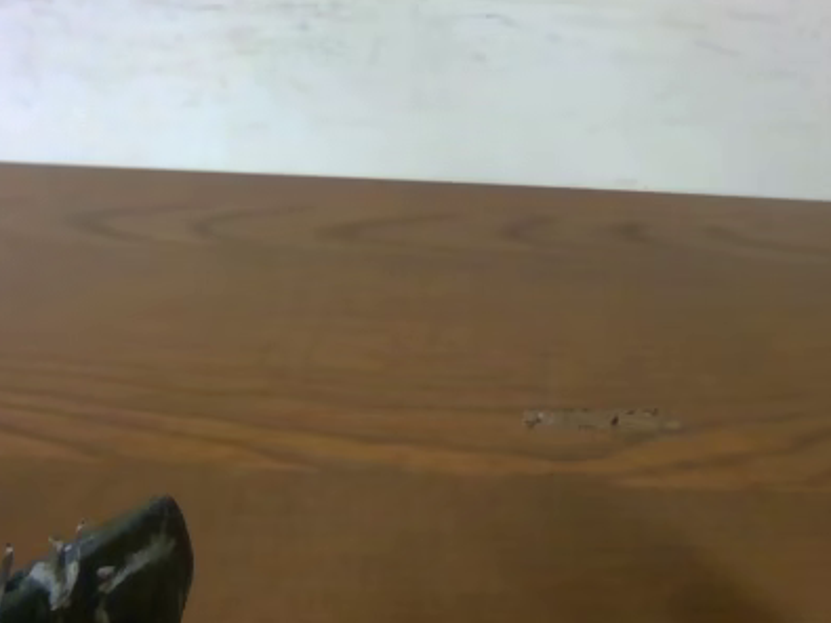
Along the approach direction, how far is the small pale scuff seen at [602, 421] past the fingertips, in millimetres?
~234 millimetres

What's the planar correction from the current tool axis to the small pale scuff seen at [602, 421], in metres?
0.046 metres right / 0.131 metres down

